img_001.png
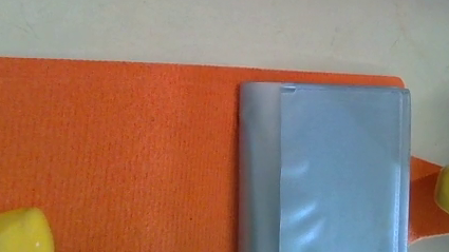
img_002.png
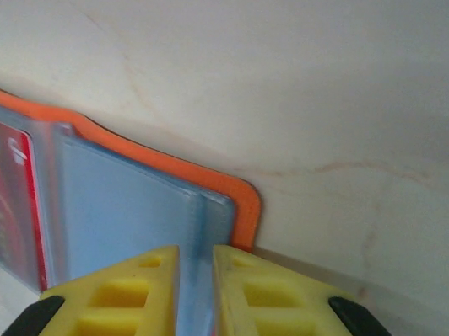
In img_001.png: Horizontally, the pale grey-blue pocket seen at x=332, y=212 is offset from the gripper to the right.
